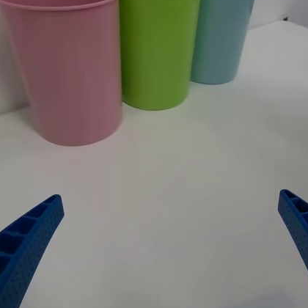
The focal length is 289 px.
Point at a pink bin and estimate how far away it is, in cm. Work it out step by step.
Position in the image: (68, 67)
Endpoints: (16, 62), (119, 61)
Size in the image = sqrt((119 - 16)^2 + (62 - 61)^2) = 103 px
Real size: about 14.5 cm
Depth = focal length * real size / size in the image = 289 * 14.5 / 103 = 40.7 cm
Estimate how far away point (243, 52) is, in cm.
80.0
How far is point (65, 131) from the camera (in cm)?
45.1
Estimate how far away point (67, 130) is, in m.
0.45
